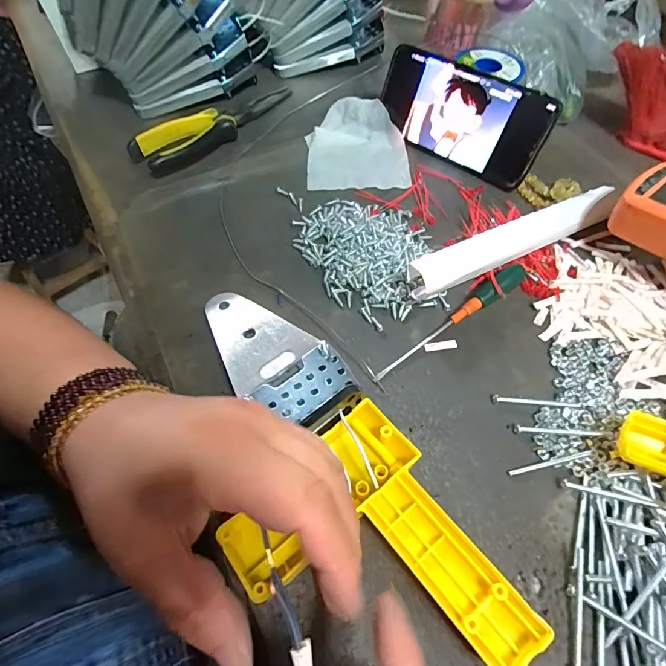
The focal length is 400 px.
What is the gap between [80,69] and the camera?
47.7 cm

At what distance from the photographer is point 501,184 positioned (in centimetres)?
37.9

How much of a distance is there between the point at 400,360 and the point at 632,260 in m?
0.23

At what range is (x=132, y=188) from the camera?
1.249 ft

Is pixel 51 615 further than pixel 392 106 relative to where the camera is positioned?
No

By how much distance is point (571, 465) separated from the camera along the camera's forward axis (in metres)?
0.25

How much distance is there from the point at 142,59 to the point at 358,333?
0.35 m

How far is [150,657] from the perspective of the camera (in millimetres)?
171

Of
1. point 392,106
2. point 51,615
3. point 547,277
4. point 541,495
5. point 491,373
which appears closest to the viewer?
point 51,615

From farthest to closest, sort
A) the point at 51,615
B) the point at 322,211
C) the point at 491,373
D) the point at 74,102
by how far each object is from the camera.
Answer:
the point at 74,102
the point at 322,211
the point at 491,373
the point at 51,615

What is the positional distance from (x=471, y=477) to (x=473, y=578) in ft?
0.19

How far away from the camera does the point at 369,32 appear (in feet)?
1.54

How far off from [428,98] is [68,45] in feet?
1.33

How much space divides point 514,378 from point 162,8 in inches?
17.57

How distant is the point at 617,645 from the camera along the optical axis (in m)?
0.20

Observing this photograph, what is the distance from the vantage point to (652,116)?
40.6 cm

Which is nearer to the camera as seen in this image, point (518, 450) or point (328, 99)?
point (518, 450)

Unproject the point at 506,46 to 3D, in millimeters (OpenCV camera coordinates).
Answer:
(176, -291, 407)

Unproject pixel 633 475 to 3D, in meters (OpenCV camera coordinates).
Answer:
(0.183, 0.087, 0.244)

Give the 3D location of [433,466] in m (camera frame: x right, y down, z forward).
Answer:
(0.064, 0.084, 0.254)

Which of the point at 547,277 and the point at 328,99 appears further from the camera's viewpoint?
the point at 328,99

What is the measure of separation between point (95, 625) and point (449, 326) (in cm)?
26.1

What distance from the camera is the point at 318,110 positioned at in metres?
0.44
